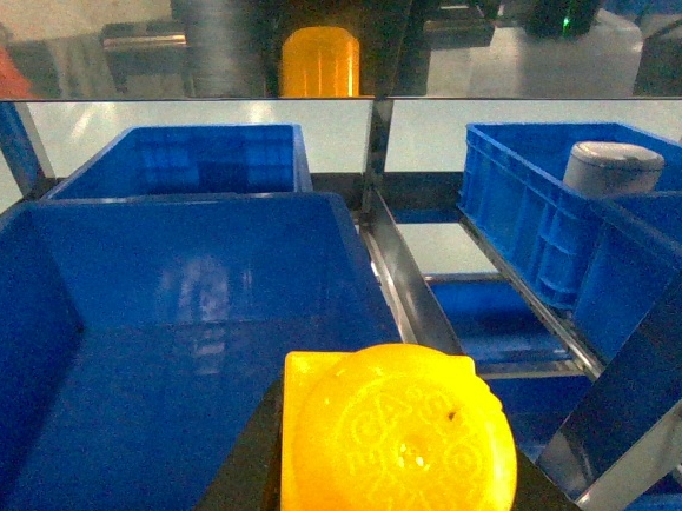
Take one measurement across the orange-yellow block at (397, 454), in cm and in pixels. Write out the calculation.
Actual span ≈ 3.3 cm
Edge pixels: (283, 454), (516, 454)
Apparent span = 516 − 283 = 233 px
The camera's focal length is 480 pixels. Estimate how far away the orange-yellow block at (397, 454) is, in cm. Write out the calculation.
Distance = focal length × actual span ÷ apparent span = 480 × 3.3 ÷ 233 = 6.8 cm
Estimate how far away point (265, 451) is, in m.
0.07
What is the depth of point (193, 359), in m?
0.56
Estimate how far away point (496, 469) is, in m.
0.06
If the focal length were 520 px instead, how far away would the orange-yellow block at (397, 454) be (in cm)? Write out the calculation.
Distance = focal length × actual span ÷ apparent span = 520 × 3.3 ÷ 233 = 7.4 cm
